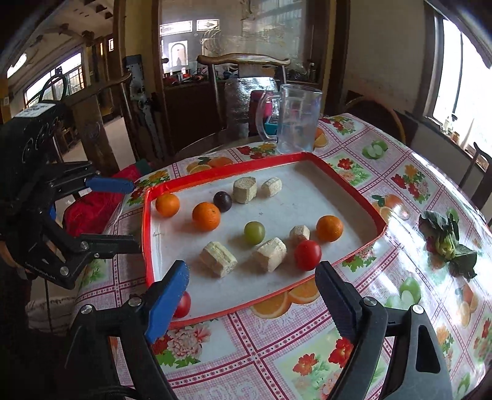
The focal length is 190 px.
Query: If a pointer landed on the dark purple fruit at (x=223, y=200) when it was meant for the red tomato at (x=308, y=250), which direction would correct it, right or left?
Result: right
Query: To put a marker next to the dark purple fruit at (x=223, y=200) on the side nearest the red tomato at (x=308, y=250), should it go on the right or left of the dark purple fruit at (x=223, y=200) in the photo?
Result: right
